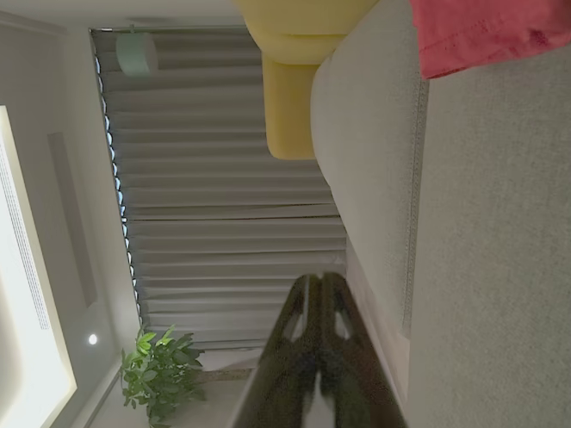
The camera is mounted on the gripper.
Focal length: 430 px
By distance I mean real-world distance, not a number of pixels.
The Euclidean distance from point (310, 125) to point (258, 87) measures 1.0 metres.
Between point (37, 14) and point (93, 217), the greater distance from the camera belongs to point (93, 217).
Comparing point (530, 366) and point (222, 14), the smaller distance from the camera belongs to point (530, 366).
The photo places point (310, 125) at a depth of 2.8 metres.
From where the picture was taken, point (313, 247) is about 3.9 metres away.
Point (258, 87) sits 3.5 metres from the camera.
